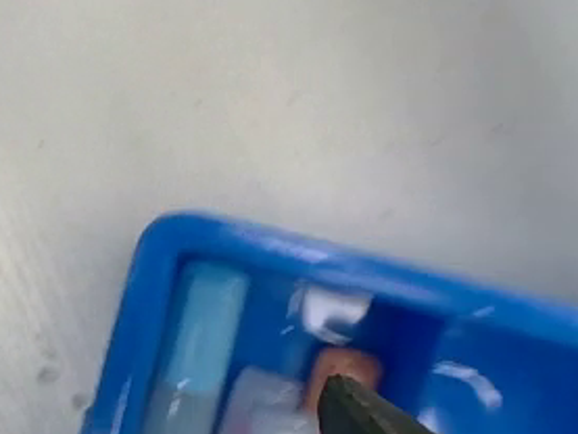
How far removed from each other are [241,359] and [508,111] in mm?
129

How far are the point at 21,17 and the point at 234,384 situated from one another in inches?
5.96

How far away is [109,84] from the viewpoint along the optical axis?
0.29 metres

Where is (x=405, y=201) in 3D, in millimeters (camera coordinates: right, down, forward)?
(41, -5, 304)

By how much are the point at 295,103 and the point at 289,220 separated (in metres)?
0.04

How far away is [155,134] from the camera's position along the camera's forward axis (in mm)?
296

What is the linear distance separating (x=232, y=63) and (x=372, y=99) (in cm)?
5.1

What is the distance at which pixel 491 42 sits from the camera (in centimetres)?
30.7

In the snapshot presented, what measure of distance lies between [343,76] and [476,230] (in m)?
0.07

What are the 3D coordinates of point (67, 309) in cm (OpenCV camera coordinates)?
(-8.1, 3.4, 29.2)

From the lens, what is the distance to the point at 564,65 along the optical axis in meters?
0.31

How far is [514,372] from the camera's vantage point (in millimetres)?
304

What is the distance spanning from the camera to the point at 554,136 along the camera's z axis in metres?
0.31

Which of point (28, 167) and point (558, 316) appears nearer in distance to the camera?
point (558, 316)

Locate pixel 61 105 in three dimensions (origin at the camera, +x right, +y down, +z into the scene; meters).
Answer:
(-0.082, -0.040, 0.292)

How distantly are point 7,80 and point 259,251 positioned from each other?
133 mm

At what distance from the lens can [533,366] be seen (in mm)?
304

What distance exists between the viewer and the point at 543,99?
30.9cm

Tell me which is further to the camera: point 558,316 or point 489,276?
point 489,276

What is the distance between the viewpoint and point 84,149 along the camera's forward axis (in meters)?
0.29
